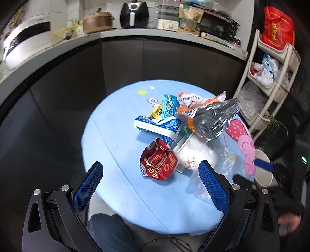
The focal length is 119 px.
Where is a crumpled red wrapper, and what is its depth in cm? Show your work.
Location: (158, 162)
Opposite edges: (143, 175), (171, 149)
Span in pixels = √((171 - 143)² + (175 - 149)²) = 38 px
True span ≈ 7.6 cm
Distance = focal length × true span / span in pixels = 119 × 7.6 / 38 = 23.8 cm
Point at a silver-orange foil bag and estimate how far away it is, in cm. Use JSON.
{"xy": [210, 118], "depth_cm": 18.1}
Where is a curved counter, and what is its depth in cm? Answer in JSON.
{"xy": [135, 32], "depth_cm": 61.5}
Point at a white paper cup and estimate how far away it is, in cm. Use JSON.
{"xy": [191, 155], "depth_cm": 22.5}
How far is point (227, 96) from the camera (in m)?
1.037
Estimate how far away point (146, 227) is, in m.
0.165
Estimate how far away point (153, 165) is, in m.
0.231
